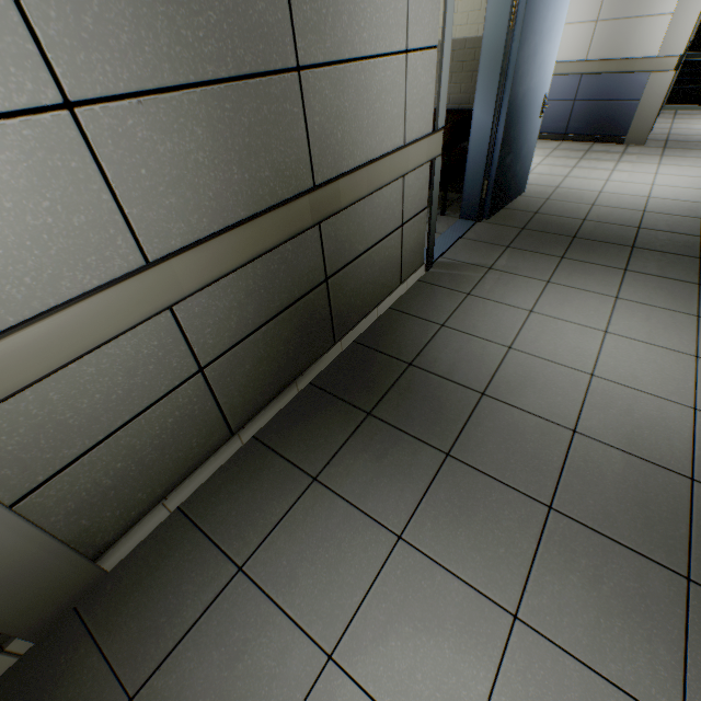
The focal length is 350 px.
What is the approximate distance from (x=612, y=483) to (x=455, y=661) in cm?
108

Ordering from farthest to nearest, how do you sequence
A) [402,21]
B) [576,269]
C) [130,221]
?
[576,269] > [402,21] > [130,221]

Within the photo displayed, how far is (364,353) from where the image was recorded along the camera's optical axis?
250 centimetres

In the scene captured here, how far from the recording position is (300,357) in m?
2.19

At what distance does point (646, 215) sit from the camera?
151 inches

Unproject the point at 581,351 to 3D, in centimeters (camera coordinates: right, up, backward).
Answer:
(155, 0, -235)

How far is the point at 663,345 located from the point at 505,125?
247 cm

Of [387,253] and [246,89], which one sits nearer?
[246,89]

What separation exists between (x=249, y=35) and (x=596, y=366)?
250 cm

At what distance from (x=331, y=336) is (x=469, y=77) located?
373cm

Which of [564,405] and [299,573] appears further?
[564,405]

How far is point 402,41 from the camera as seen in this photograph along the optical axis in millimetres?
1941

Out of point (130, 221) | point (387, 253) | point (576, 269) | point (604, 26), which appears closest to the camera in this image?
point (130, 221)

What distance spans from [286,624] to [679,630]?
1436mm

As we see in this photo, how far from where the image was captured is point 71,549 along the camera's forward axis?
1.37 m

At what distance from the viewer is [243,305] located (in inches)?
66.0

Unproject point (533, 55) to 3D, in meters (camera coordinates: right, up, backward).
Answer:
(1.71, 2.76, -3.28)

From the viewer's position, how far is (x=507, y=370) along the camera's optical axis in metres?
2.27

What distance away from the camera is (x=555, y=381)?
7.12ft

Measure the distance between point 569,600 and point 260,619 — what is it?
3.94ft

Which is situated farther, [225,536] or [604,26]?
[604,26]

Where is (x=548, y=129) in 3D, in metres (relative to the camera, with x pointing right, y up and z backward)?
(3.64, 4.06, -6.45)

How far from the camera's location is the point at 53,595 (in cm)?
137
